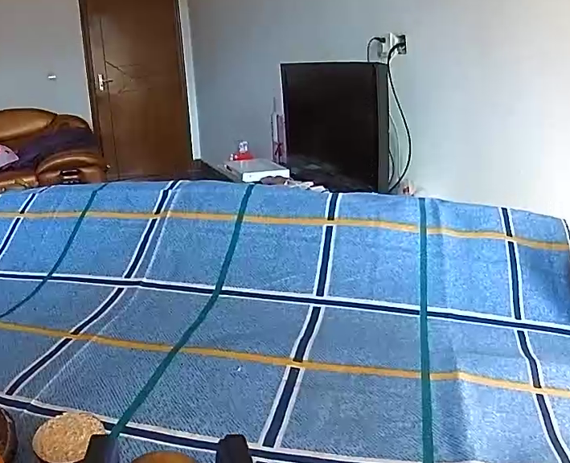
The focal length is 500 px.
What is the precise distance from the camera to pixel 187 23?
424.4cm

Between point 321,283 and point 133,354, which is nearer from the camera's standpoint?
point 133,354

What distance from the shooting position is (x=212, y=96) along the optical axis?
3934mm

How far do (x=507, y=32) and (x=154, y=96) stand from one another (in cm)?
365.7

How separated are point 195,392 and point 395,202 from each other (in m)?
0.250

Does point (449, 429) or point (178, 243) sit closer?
point (449, 429)

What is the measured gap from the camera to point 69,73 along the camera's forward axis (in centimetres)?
388.7

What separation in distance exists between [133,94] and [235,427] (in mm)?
4411

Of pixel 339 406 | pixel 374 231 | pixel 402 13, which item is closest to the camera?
pixel 339 406

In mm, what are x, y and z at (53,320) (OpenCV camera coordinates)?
(-170, 63, 331)

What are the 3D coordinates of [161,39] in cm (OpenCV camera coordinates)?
(-101.7, -178.5, 419.9)

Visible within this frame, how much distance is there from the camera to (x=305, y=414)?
0.801 feet

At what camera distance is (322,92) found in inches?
73.92

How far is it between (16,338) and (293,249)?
8.77 inches

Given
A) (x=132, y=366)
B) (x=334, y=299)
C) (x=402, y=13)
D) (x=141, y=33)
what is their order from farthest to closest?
(x=141, y=33) → (x=402, y=13) → (x=334, y=299) → (x=132, y=366)

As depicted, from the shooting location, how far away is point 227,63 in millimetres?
3435

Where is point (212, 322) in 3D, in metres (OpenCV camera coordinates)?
(-0.049, 0.063, 0.333)

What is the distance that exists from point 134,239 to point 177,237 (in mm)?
40

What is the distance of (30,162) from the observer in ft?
10.403

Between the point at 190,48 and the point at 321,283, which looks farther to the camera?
the point at 190,48

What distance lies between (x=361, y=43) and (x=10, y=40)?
3.222 m

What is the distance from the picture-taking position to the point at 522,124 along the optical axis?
1.213 meters

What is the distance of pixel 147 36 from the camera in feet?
13.576
